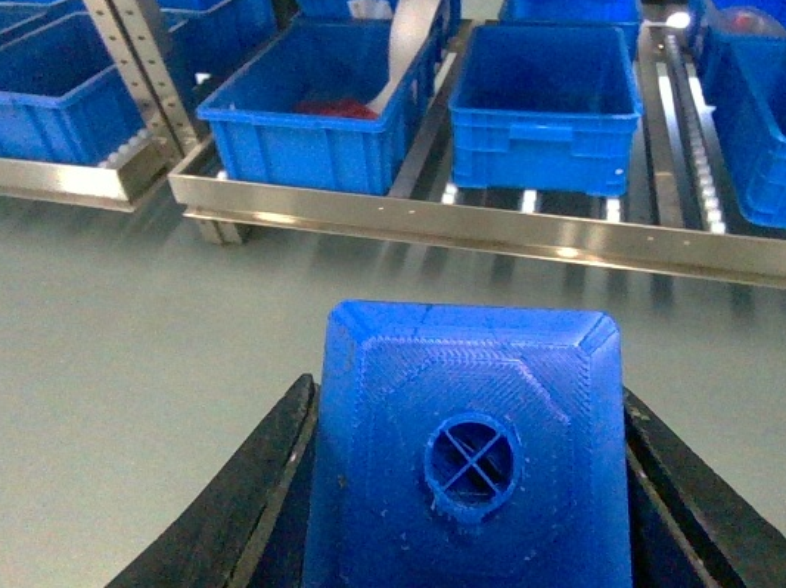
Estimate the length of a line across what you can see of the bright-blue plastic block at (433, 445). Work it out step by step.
Actual span ≈ 4.1 cm
Edge pixels: (316, 445), (624, 445)
Apparent span = 624 - 316 = 308 px
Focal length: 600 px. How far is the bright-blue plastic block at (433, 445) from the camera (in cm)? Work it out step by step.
Depth = focal length × actual span / apparent span = 600 × 4.1 / 308 = 8.0 cm
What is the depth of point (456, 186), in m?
1.158
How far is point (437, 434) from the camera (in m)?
0.078
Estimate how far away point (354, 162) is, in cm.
107.8
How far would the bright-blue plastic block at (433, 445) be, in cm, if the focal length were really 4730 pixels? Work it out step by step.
Depth = focal length × actual span / apparent span = 4730 × 4.1 / 308 = 63.0 cm
